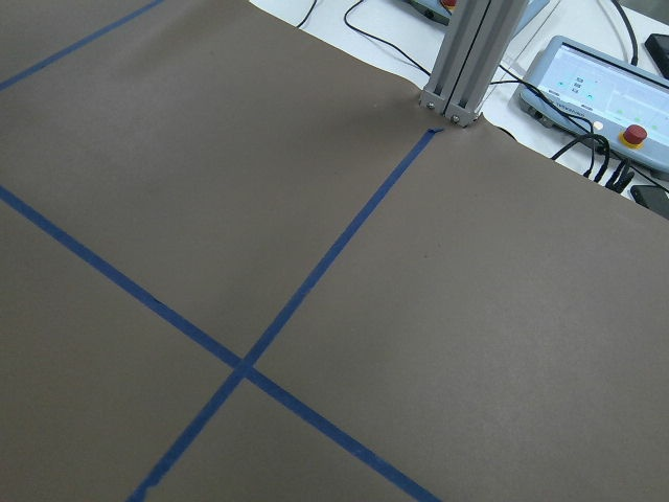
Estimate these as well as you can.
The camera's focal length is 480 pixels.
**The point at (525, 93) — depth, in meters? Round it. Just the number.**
0.75

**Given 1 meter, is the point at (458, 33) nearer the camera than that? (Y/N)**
Y.

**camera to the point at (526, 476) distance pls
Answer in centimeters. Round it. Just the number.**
36

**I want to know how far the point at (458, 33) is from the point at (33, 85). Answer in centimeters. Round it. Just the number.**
45

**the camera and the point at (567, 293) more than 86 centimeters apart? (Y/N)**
N.

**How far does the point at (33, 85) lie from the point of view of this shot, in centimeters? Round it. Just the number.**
52

